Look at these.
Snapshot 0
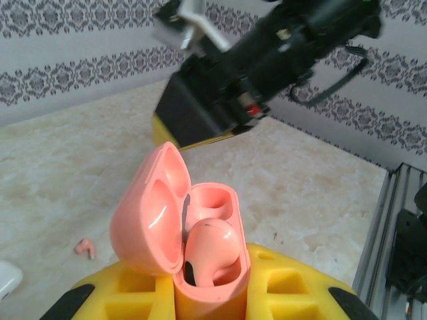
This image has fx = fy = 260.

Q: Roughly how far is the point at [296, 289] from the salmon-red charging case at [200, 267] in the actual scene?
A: about 25 mm
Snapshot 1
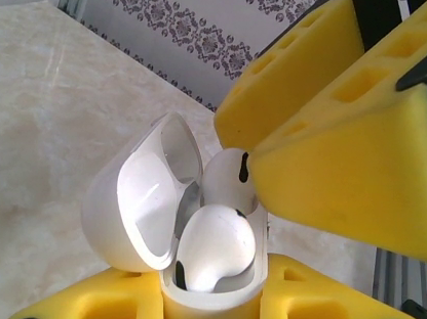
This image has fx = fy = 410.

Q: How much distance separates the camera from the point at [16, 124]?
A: about 458 mm
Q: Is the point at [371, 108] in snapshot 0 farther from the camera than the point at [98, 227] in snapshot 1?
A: yes
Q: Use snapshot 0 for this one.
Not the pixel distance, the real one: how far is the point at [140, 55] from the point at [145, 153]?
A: about 378 mm
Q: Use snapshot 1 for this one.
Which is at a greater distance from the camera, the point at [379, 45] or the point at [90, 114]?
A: the point at [90, 114]
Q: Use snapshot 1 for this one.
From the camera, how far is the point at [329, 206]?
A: about 80 mm
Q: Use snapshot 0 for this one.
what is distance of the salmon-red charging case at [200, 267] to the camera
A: about 67 mm
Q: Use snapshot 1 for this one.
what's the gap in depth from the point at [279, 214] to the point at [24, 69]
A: about 456 mm
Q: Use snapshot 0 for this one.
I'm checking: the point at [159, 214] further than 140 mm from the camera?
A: no
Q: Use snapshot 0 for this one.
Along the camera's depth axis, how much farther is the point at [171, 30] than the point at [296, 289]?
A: about 154 mm
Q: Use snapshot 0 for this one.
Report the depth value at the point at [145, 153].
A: about 557 mm
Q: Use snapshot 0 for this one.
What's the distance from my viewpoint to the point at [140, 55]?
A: about 778 mm
